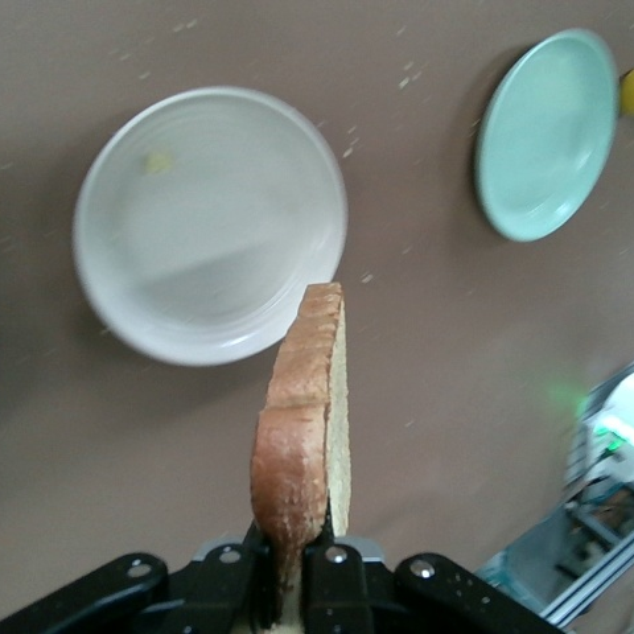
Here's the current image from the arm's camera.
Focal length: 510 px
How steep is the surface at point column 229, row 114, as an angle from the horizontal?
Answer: around 22°
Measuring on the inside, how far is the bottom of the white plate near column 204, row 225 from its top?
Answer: around 17 mm
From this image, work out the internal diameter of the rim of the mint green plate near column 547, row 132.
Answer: around 180 mm
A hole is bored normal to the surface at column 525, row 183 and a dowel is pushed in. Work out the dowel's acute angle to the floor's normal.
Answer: around 4°
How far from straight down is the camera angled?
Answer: around 40°
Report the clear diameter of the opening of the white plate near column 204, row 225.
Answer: around 187 mm
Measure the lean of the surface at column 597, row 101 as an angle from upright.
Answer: around 58°
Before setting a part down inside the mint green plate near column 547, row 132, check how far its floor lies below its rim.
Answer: around 21 mm
